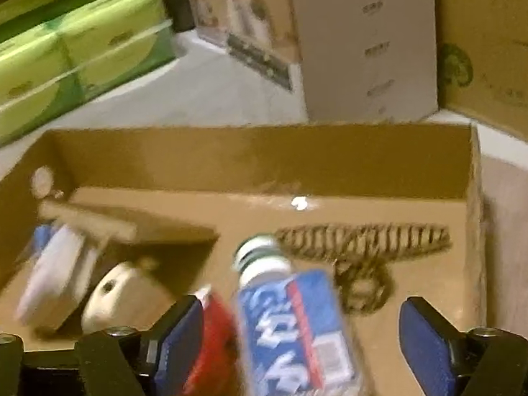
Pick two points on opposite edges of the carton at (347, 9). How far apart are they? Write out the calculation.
Physical size: about 17.1 cm
Opposite edges: (222, 14), (434, 7)
Size in pixels = sqrt((434 - 222)^2 + (14 - 7)^2) = 212 px
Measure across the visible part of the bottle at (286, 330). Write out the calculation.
Physical size: about 5.4 cm
Opposite edges: (239, 337), (345, 323)
Size in pixels = sqrt((345 - 239)^2 + (337 - 323)^2) = 107 px
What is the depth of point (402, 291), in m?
0.312
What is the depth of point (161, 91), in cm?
57.5
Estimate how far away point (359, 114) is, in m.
0.413
